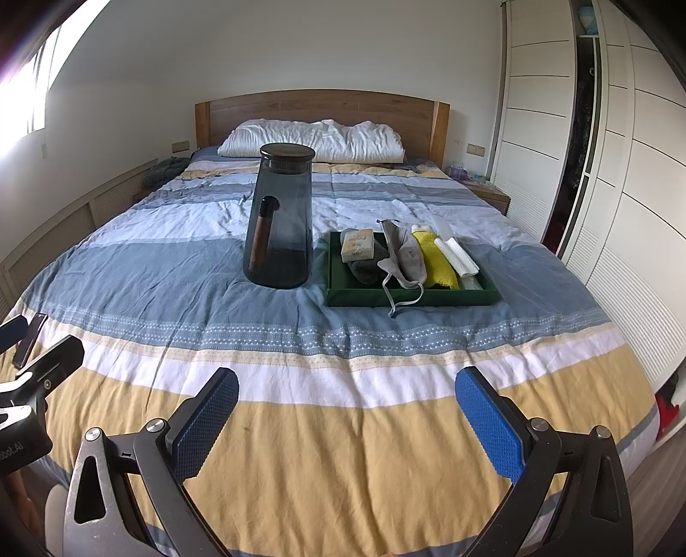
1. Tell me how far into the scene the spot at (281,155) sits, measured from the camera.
It's about 13.9 in away.
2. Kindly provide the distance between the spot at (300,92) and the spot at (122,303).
68.4 in or so.
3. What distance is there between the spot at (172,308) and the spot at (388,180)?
Roughly 42.3 in.
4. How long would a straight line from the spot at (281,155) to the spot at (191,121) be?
approx 75.3 in
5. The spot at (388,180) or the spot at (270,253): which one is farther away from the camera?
The spot at (388,180) sits farther back.
